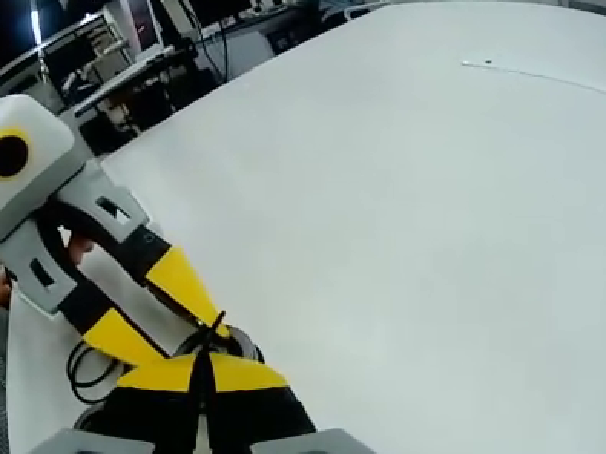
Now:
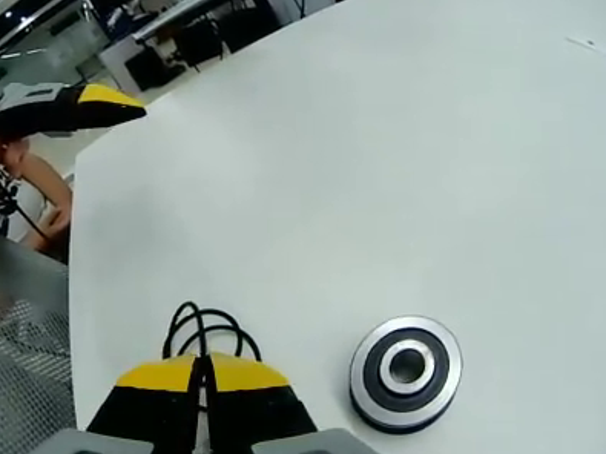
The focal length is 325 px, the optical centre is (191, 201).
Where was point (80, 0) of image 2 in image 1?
[38, 63]
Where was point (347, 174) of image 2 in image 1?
[211, 223]
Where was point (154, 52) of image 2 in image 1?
[106, 117]
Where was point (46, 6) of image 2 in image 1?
[5, 68]
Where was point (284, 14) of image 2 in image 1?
[228, 75]
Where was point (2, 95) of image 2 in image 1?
moved
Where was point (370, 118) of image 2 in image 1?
[243, 175]
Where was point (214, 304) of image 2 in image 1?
hidden
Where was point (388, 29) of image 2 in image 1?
[289, 89]
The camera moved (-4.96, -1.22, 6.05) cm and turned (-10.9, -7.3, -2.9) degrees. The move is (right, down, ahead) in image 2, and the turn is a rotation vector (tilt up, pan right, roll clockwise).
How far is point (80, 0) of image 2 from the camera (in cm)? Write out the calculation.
Match in image 1: (38, 63)
Lens distortion: too large to triangulate
Depth ~ 410.0 cm
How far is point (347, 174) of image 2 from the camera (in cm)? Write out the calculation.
Match in image 1: (211, 223)
Lens distortion: too large to triangulate
Depth ~ 18.7 cm
